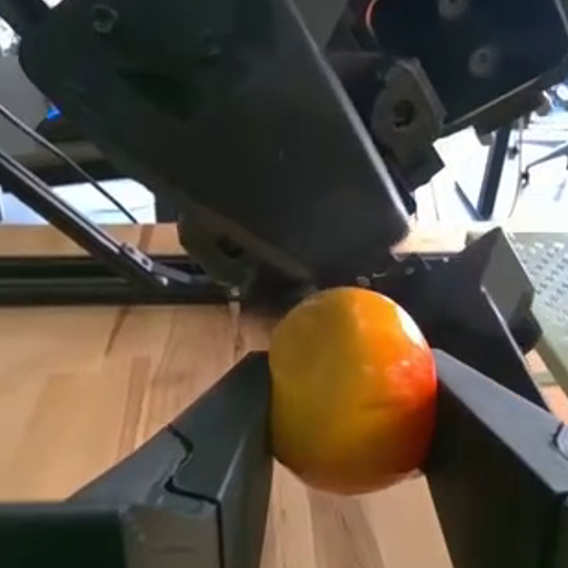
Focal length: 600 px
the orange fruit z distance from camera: 8 cm
